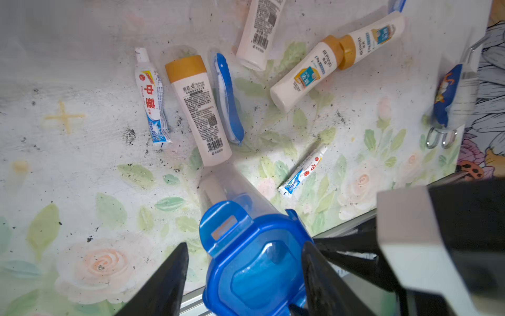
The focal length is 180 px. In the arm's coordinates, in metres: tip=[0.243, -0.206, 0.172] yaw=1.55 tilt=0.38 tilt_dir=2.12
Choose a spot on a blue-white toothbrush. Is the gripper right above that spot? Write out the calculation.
Blue-white toothbrush: at (228, 98)
Spot straight below the gripper: (235, 224)
Offset right in the image ≈ 0.026 m, ignoring height (the point only appears left of the landing spot because of the viewpoint)
Offset up in the image ≈ 0.077 m
Image right, in the arm's axes = (cos(yaw), sin(yaw)) = (cos(1.55), sin(1.55)) = (0.021, 1.000)
Image up, in the arm's axes = (-sin(yaw), cos(yaw)) = (-1.000, 0.021)
Move = offset right * image right + offset up * image up = 0.026 * (0.021, 1.000) + 0.077 * (-1.000, 0.021) = (-0.076, 0.028) m
New position = tip + move = (0.243, -0.206) + (-0.076, 0.028) = (0.167, -0.178) m
Length of the move = sqrt((-0.076)^2 + 0.028^2) = 0.081 m
Lined up (within 0.02 m)? 0.081 >= 0.02, so no
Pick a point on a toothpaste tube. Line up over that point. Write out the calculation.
Toothpaste tube: at (150, 95)
Spot straight below the gripper: (235, 224)
Offset right in the image ≈ -0.060 m
Offset up in the image ≈ 0.080 m
Image right, in the arm's axes = (cos(yaw), sin(yaw)) = (cos(1.55), sin(1.55)) = (0.021, 1.000)
Image up, in the arm's axes = (-sin(yaw), cos(yaw)) = (-1.000, 0.021)
Move = offset right * image right + offset up * image up = -0.060 * (0.021, 1.000) + 0.080 * (-1.000, 0.021) = (-0.081, -0.058) m
New position = tip + move = (0.243, -0.206) + (-0.081, -0.058) = (0.162, -0.264) m
Length of the move = sqrt((-0.081)^2 + (-0.058)^2) = 0.100 m
Lined up before moving (within 0.02 m)? 0.100 >= 0.02, so no
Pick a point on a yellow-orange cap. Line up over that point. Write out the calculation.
Yellow-orange cap: at (187, 68)
Spot straight below the gripper: (235, 224)
Offset right in the image ≈ -0.020 m
Offset up in the image ≈ 0.106 m
Image right, in the arm's axes = (cos(yaw), sin(yaw)) = (cos(1.55), sin(1.55)) = (0.021, 1.000)
Image up, in the arm's axes = (-sin(yaw), cos(yaw)) = (-1.000, 0.021)
Move = offset right * image right + offset up * image up = -0.020 * (0.021, 1.000) + 0.106 * (-1.000, 0.021) = (-0.106, -0.018) m
New position = tip + move = (0.243, -0.206) + (-0.106, -0.018) = (0.137, -0.224) m
Length of the move = sqrt((-0.106)^2 + (-0.018)^2) = 0.108 m
Lined up before moving (within 0.02 m)? 0.108 >= 0.02, so no
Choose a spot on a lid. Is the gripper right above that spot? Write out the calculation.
Lid: at (254, 260)
Spot straight below the gripper: (235, 224)
Offset right in the image ≈ 0.012 m
Offset up in the image ≈ -0.026 m
Image right, in the arm's axes = (cos(yaw), sin(yaw)) = (cos(1.55), sin(1.55)) = (0.021, 1.000)
Image up, in the arm's axes = (-sin(yaw), cos(yaw)) = (-1.000, 0.021)
Move = offset right * image right + offset up * image up = 0.012 * (0.021, 1.000) + (-0.026) * (-1.000, 0.021) = (0.026, 0.011) m
New position = tip + move = (0.243, -0.206) + (0.026, 0.011) = (0.269, -0.195) m
Length of the move = sqrt(0.026^2 + 0.011^2) = 0.028 m
Lined up (within 0.02 m)? 0.028 >= 0.02, so no
